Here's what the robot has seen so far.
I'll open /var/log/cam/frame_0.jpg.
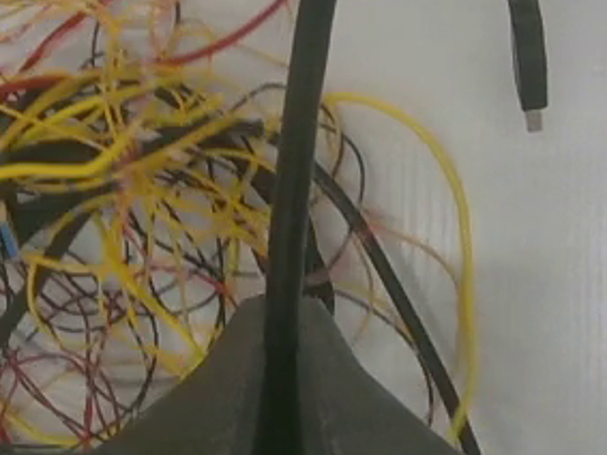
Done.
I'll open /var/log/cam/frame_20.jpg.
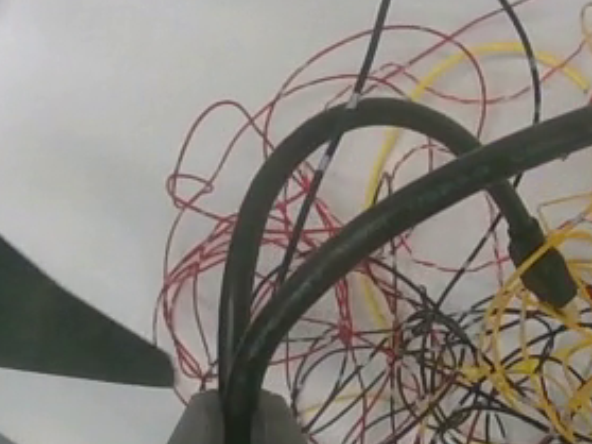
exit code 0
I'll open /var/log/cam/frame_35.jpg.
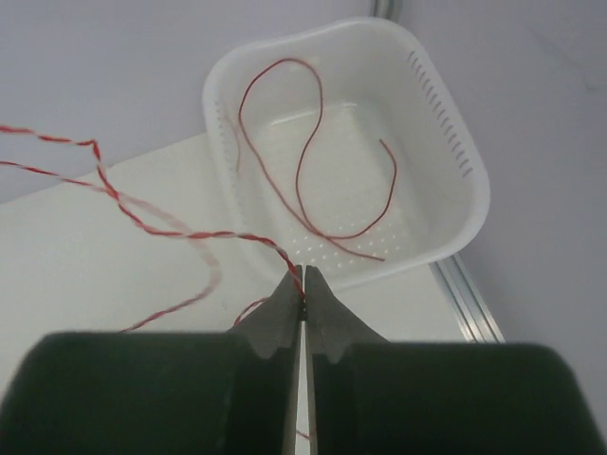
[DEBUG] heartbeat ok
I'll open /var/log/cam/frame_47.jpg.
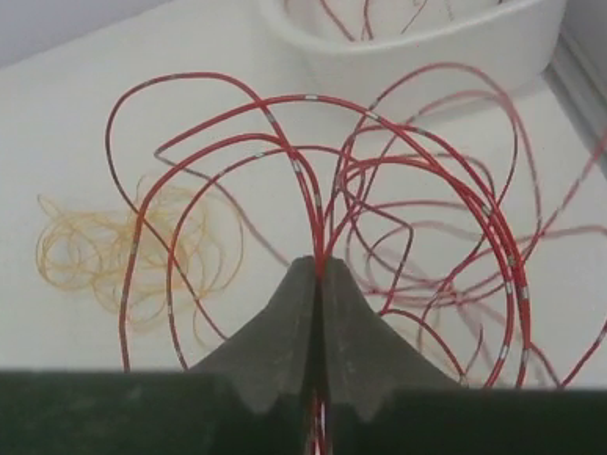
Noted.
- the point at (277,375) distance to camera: 8.0 centimeters
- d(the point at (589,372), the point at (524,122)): 25.4 centimeters
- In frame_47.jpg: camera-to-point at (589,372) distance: 47.6 centimeters
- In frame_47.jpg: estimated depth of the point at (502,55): 53.5 centimeters
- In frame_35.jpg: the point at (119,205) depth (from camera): 61.6 centimeters
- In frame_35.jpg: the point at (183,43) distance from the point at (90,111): 16.7 centimeters
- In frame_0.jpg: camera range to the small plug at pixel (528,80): 29.2 centimeters
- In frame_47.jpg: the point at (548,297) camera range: 51.3 centimeters
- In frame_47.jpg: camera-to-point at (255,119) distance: 68.1 centimeters
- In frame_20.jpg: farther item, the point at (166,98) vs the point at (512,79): the point at (166,98)
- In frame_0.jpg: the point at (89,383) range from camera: 32.9 centimeters
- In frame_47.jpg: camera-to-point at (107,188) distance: 67.9 centimeters
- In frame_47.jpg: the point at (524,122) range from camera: 60.4 centimeters
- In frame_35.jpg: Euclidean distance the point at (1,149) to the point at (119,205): 17.1 centimeters
